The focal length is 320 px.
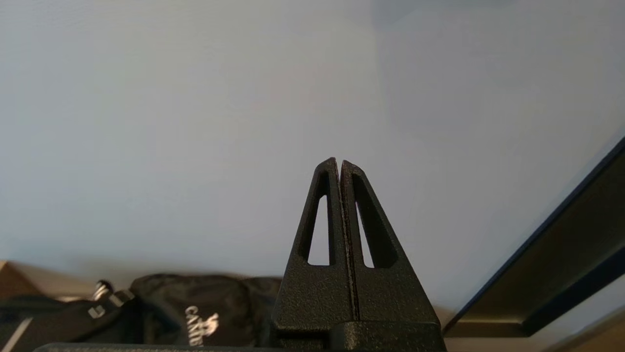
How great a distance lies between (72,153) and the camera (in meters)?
0.442

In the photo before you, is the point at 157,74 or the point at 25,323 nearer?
the point at 157,74

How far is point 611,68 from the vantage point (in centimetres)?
36.6

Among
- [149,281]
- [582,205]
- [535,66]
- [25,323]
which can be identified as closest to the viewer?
[535,66]

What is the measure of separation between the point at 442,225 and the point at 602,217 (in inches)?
11.83

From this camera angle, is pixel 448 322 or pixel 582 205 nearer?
pixel 582 205

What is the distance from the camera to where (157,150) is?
44.2 cm

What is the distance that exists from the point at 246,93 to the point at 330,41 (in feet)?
0.382

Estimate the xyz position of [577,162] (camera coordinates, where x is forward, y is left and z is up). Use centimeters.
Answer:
(47.1, -39.9, 2.9)

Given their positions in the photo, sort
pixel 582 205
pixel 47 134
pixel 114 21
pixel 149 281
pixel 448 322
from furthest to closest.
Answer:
1. pixel 448 322
2. pixel 149 281
3. pixel 582 205
4. pixel 47 134
5. pixel 114 21

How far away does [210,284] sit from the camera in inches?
25.27

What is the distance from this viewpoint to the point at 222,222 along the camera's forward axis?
553mm

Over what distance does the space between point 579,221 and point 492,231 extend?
16.2 cm

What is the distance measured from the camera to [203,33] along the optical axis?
334 millimetres

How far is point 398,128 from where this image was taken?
0.422m

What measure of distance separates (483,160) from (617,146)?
18.7 cm

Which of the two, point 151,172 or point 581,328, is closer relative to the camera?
point 151,172

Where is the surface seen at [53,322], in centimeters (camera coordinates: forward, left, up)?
(50.7, 42.1, -22.8)

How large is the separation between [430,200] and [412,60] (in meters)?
0.250

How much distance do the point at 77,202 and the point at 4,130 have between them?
14.3 cm

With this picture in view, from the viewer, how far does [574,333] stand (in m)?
0.963

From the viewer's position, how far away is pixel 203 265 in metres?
0.650

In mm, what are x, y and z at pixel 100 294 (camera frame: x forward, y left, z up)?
(588, 400, -211)
